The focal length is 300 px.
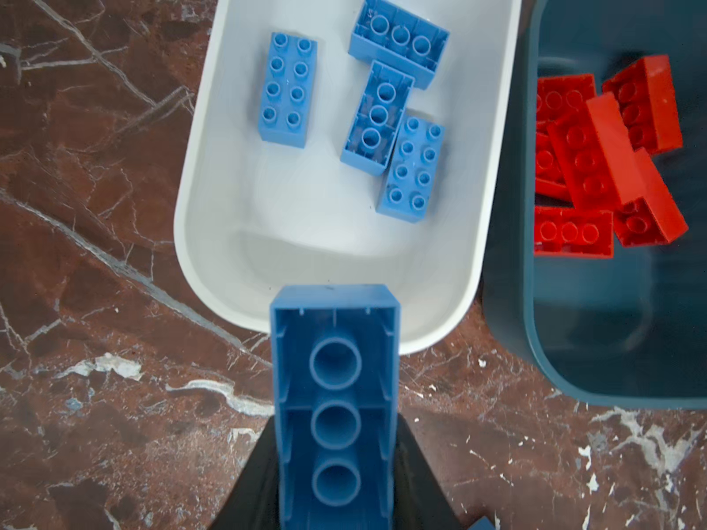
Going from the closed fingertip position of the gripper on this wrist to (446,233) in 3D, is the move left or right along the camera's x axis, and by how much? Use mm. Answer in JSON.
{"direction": "right", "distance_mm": 64}

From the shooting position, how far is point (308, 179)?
0.716ft

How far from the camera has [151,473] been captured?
19.9cm

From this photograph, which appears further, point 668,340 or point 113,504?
point 668,340

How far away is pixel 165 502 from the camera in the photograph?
0.654ft

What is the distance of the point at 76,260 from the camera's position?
0.197 m

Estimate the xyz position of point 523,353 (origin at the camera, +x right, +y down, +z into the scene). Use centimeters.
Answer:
(10.4, 5.1, 19.0)

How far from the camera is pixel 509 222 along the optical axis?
0.184 metres

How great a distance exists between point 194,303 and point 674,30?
0.381 meters

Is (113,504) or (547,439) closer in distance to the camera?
(113,504)

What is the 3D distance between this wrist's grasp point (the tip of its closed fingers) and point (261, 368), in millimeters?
134

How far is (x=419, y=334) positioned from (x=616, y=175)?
0.500 ft

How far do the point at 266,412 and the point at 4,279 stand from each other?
0.651ft

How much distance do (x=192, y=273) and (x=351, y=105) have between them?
0.161 metres

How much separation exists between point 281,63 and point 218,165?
7.9 centimetres

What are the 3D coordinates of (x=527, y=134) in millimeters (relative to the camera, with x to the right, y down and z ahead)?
(96, -68, 170)

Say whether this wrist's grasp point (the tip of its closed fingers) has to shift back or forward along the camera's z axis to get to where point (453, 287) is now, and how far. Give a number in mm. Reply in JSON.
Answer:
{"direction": "forward", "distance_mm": 73}

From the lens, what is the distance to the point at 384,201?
0.675ft

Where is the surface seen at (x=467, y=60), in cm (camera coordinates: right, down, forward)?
(7.8, -13.2, 21.0)

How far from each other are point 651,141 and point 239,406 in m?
0.349

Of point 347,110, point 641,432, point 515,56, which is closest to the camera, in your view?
point 515,56

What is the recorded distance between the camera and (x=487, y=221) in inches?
6.50

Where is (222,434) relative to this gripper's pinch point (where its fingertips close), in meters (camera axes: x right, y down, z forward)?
(-0.088, 0.062, 0.112)

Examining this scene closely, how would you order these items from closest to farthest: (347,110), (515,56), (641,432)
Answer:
(515,56) → (347,110) → (641,432)

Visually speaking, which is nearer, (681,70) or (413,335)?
(413,335)

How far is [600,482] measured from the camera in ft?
0.806

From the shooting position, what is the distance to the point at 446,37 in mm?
213
